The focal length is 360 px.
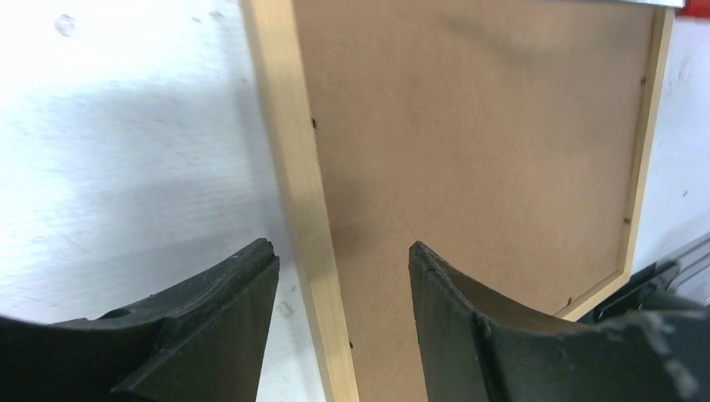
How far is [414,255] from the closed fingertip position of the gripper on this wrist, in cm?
3.1

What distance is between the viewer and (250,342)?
112 mm

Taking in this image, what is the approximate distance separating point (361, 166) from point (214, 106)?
74 mm

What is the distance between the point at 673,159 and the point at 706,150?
86 mm

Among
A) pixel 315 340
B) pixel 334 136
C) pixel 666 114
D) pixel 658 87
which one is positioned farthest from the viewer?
pixel 666 114

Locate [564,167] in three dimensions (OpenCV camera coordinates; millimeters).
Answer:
(165, -30, 280)

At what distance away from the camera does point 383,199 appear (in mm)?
196

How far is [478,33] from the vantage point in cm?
20.0

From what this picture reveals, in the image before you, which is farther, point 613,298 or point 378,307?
point 613,298

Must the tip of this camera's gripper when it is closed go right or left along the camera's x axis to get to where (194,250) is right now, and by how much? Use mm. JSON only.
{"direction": "left", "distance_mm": 63}

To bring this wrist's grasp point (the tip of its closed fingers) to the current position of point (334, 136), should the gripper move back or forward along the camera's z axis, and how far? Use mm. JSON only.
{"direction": "forward", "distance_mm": 23}

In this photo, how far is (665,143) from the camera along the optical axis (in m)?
0.365

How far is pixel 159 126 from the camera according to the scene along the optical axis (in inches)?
5.39

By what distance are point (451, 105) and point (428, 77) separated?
0.024 metres

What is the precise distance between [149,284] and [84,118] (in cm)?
6.8

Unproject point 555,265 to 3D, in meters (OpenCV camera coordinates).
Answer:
(0.176, 0.052, 0.312)

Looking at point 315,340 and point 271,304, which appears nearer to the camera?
point 271,304

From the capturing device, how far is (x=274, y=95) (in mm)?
148

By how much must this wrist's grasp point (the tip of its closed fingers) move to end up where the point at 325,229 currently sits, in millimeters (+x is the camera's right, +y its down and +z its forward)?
(-8, -6, 26)

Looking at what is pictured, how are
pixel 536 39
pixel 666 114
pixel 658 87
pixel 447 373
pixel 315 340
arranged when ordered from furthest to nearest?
pixel 666 114
pixel 658 87
pixel 536 39
pixel 315 340
pixel 447 373

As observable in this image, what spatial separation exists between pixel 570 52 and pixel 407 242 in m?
0.176

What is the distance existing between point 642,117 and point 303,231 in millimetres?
334

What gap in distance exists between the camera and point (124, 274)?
0.143m

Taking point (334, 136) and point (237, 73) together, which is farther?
point (334, 136)

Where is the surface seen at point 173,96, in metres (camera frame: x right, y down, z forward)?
(-0.068, -0.041, 0.137)

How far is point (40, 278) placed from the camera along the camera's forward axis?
0.130 m

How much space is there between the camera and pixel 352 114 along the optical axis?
0.569 feet
